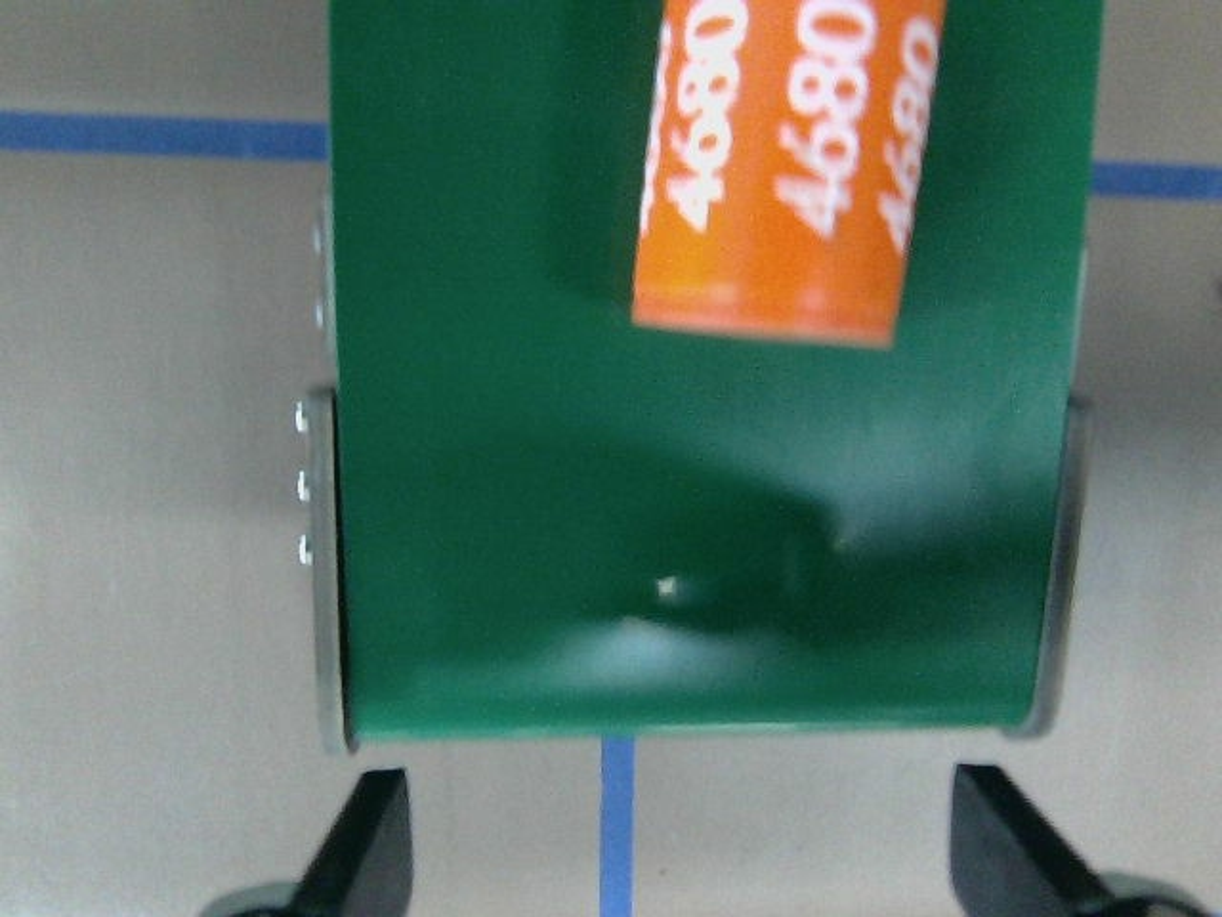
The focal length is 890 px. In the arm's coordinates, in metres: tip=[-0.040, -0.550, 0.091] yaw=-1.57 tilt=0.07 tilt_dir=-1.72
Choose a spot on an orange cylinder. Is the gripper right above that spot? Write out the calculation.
Orange cylinder: pixel (791, 104)
Where the gripper would land: (663, 708)
Error right in the image ≈ 0.021 m
Error up in the image ≈ 0.119 m
Image right, in the arm's axes = (cos(yaw), sin(yaw)) = (cos(-1.57), sin(-1.57)) = (0.001, -1.000)
Image up, in the arm's axes = (-sin(yaw), cos(yaw)) = (1.000, 0.001)
Move = error right * image right + error up * image up = 0.021 * (0.001, -1.000) + 0.119 * (1.000, 0.001) = (0.119, -0.021) m
New position = tip + move = (-0.040, -0.550) + (0.119, -0.021) = (0.079, -0.571) m
Length of the move = sqrt(0.119^2 + (-0.021)^2) = 0.121 m
Lined up (within 0.02 m)? 0.121 >= 0.02, so no
